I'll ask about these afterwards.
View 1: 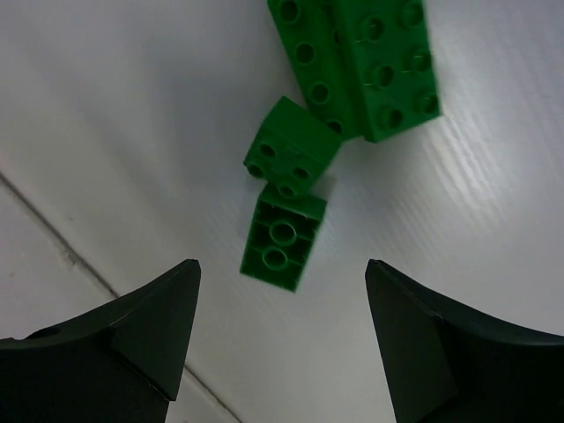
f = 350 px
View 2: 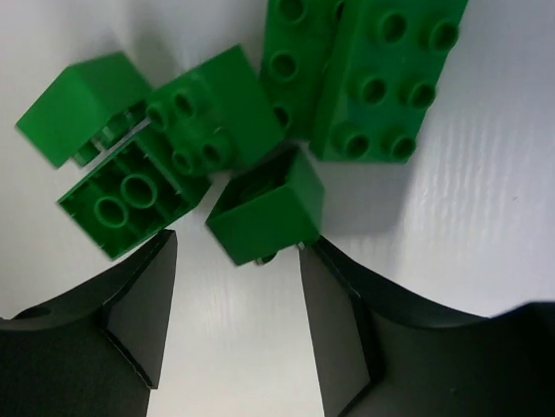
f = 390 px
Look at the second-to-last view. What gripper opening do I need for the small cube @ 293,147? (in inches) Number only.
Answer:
1.2
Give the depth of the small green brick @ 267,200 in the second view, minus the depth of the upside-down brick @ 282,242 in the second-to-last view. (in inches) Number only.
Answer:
-1.8
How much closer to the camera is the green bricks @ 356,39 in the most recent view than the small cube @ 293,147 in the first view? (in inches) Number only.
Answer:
1.3
